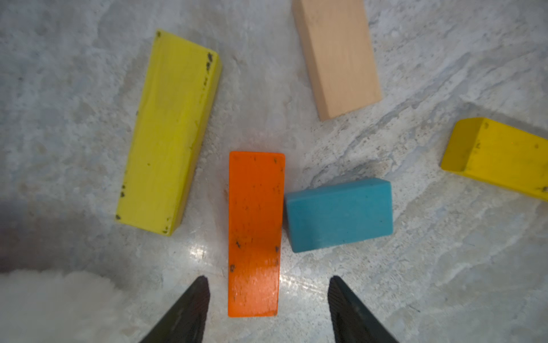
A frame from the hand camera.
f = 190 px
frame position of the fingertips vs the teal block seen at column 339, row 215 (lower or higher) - Lower.
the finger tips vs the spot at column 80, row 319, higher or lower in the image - Higher.
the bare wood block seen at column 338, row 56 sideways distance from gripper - 3.3 cm right.
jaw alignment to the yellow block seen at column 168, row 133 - 4.9 cm left, 6.2 cm up.
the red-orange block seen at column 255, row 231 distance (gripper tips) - 2.4 cm.
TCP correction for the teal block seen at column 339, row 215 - 3.8 cm right, 2.2 cm up.
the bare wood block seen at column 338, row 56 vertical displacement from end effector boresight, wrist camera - 9.4 cm up.
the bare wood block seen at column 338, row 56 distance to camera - 9.2 cm.
